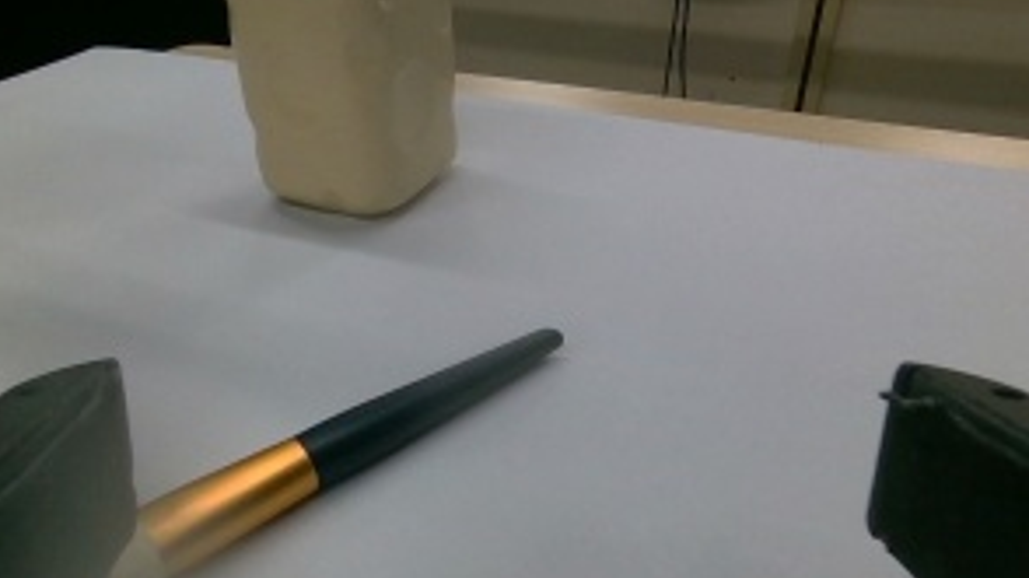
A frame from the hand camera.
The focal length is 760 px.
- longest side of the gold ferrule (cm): 4.4
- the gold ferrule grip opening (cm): 1.7
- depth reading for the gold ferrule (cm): 20.2
